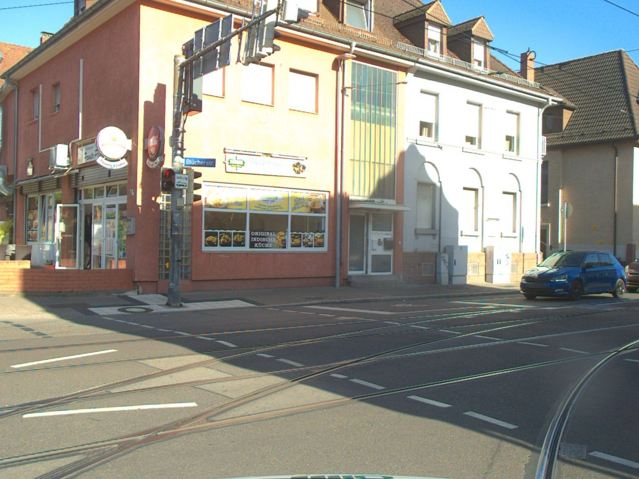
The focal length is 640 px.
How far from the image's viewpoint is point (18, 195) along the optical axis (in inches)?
1004

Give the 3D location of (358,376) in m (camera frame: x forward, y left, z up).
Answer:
(7.36, -0.44, -1.48)

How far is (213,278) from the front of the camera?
59.1 feet

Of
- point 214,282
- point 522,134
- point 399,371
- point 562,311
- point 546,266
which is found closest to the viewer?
point 399,371

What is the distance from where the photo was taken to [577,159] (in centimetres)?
3622

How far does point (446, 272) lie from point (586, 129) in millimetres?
17326

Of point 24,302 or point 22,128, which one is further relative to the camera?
point 22,128

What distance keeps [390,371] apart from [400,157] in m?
15.8

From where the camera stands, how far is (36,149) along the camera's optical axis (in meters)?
23.7

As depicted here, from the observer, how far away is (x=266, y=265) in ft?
62.5

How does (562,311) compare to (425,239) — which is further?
(425,239)

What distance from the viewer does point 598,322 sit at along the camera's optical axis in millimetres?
12953

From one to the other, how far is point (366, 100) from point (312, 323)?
11346 millimetres

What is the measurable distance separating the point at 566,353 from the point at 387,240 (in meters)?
13.4

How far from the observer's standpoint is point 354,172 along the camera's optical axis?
845 inches

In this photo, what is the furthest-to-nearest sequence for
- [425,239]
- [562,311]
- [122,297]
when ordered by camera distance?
[425,239] → [122,297] → [562,311]

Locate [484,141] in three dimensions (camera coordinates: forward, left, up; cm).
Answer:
(2574, -655, 369)

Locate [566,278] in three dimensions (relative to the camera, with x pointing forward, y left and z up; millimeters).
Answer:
(18785, -7140, -1063)

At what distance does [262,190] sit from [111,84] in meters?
5.13

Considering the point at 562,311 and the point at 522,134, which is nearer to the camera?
the point at 562,311

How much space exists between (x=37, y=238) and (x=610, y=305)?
2002 centimetres

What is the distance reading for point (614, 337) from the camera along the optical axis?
1088 centimetres

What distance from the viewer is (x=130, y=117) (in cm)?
1703
